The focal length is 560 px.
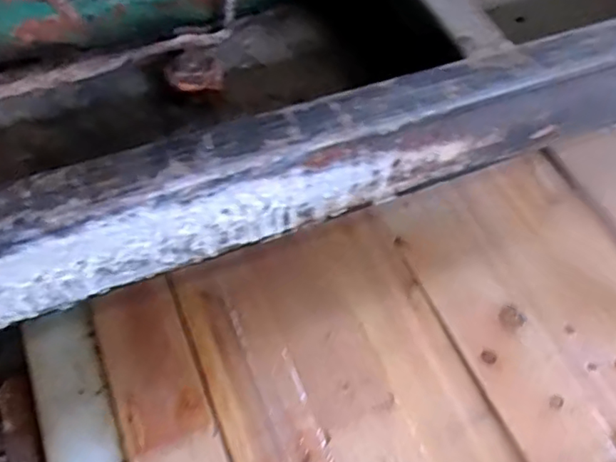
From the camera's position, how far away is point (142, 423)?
1.601 ft

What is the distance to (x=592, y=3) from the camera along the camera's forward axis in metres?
0.713

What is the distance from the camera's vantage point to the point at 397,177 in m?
0.500

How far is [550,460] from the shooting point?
453mm

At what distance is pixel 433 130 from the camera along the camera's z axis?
466mm

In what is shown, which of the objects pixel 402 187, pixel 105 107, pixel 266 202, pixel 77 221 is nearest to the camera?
pixel 77 221

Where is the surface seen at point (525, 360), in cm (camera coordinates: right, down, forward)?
(20.7, 12.3, 50.7)

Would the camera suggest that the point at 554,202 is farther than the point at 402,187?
Yes

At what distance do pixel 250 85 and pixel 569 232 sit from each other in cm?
39.1

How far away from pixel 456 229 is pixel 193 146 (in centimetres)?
31.3

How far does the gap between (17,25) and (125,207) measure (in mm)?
305

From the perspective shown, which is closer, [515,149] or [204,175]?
[204,175]

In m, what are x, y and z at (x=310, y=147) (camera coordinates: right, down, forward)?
(0.003, -0.063, 0.426)

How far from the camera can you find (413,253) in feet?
1.932

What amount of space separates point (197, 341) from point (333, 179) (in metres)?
0.203

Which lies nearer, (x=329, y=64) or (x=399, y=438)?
(x=399, y=438)

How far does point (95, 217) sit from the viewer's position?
1.295 feet

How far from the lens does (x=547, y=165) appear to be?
650 millimetres

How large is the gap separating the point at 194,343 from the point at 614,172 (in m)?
0.523

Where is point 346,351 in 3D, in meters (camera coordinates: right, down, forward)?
(0.037, 0.115, 0.520)

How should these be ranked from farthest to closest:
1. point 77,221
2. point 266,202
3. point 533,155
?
1. point 533,155
2. point 266,202
3. point 77,221

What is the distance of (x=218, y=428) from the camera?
485 mm

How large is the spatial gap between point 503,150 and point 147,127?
35.6 cm
